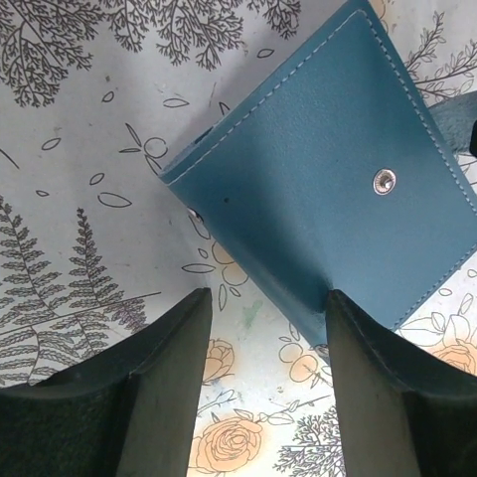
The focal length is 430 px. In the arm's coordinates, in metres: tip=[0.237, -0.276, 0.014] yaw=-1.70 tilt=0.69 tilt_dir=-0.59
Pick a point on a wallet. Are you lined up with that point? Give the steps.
Wallet: pixel (321, 183)
Going straight down, the gripper lands at: (269, 296)
Error right in the image ≈ 0.014 m
Error up in the image ≈ 0.040 m
Image right, in the arm's axes = (cos(yaw), sin(yaw)) = (cos(-1.70), sin(-1.70)) = (-0.129, -0.992)
Image up, in the arm's axes = (-sin(yaw), cos(yaw)) = (0.992, -0.129)
Move = error right × image right + error up × image up = 0.014 × (-0.129, -0.992) + 0.040 × (0.992, -0.129) = (0.038, -0.019) m
New position = tip + move = (0.237, -0.276) + (0.038, -0.019) = (0.275, -0.295) m
Length of the move = √(0.038² + (-0.019)²) = 0.042 m
Lined up (within 0.02 m)? 0.042 ≥ 0.02, so no
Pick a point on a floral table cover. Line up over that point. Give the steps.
Floral table cover: pixel (32, 101)
Going straight down, the gripper lands at: (269, 296)
Error right in the image ≈ -0.067 m
Error up in the image ≈ 0.064 m
Image right, in the arm's axes = (cos(yaw), sin(yaw)) = (cos(-1.70), sin(-1.70)) = (-0.129, -0.992)
Image up, in the arm's axes = (-sin(yaw), cos(yaw)) = (0.992, -0.129)
Move = error right × image right + error up × image up = -0.067 × (-0.129, -0.992) + 0.064 × (0.992, -0.129) = (0.072, 0.058) m
New position = tip + move = (0.237, -0.276) + (0.072, 0.058) = (0.309, -0.218) m
Length of the move = √(0.072² + 0.058²) = 0.092 m
Lined up before the move (within 0.02 m)? 0.092 ≥ 0.02, so no
